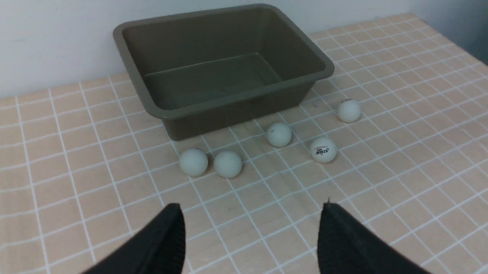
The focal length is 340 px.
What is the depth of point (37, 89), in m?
0.570
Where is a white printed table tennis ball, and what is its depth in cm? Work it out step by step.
Pixel: (227, 162)
Endpoints: (214, 159), (240, 169)
Size in pixels = sqrt((240 - 214)^2 + (169 - 159)^2) = 28 px
Actual size: about 3.9 cm
Depth = focal length * actual size / size in pixels = 340 * 3.9 / 28 = 47.4 cm
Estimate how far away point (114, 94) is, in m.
0.580
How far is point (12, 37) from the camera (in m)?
0.496
